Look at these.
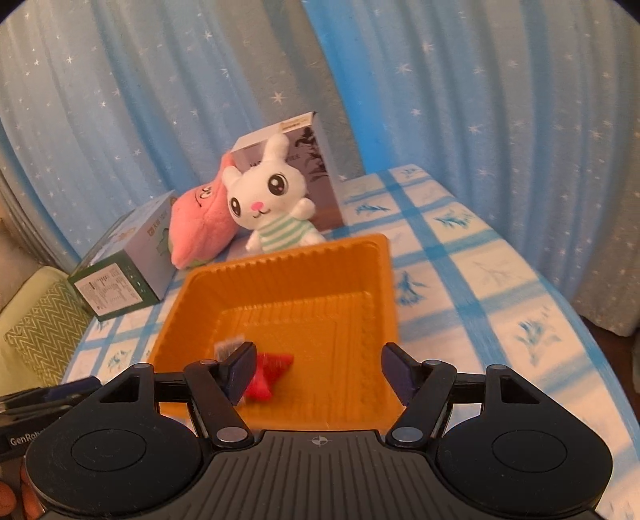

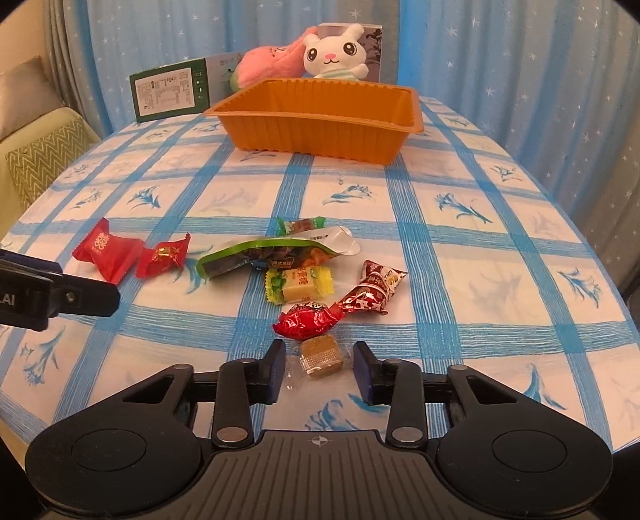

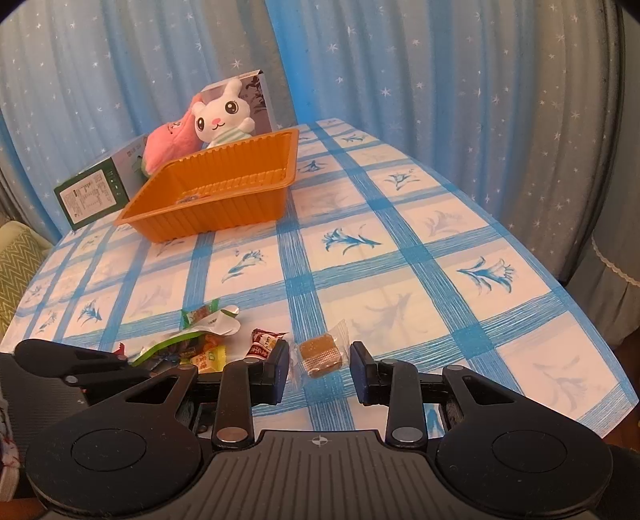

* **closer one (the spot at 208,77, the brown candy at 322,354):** brown candy at 322,354
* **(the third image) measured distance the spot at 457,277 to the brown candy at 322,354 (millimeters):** 174
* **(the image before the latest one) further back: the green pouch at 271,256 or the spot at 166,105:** spot at 166,105
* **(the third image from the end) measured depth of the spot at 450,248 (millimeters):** 371
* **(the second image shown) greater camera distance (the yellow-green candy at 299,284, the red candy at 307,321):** yellow-green candy
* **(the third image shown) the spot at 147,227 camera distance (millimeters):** 370
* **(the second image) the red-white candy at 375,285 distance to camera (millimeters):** 188
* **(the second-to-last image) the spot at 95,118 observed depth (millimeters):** 994
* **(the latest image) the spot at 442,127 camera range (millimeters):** 747
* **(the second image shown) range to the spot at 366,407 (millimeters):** 148
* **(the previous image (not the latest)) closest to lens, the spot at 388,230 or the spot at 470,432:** spot at 470,432
